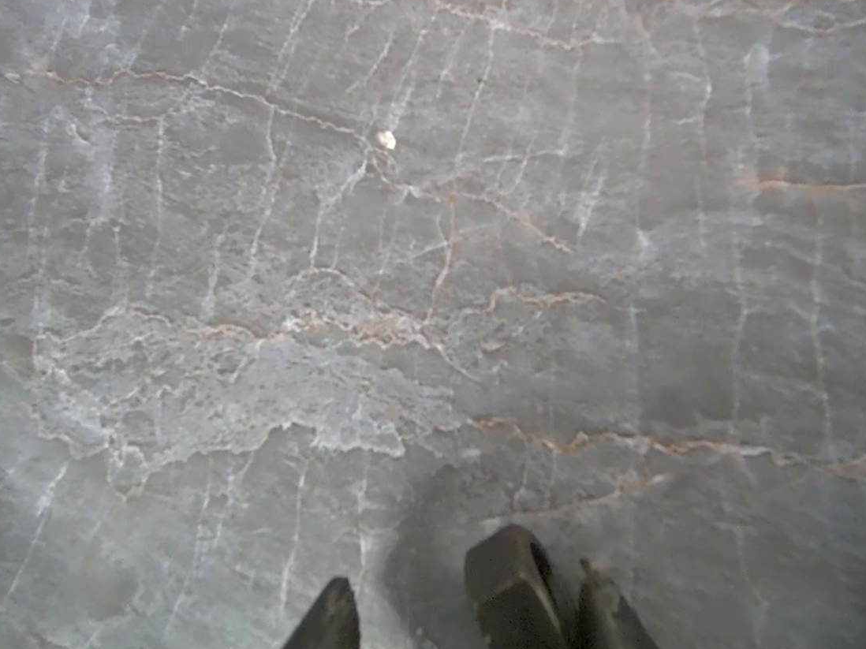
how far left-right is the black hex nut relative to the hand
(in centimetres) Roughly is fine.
1 centimetre right
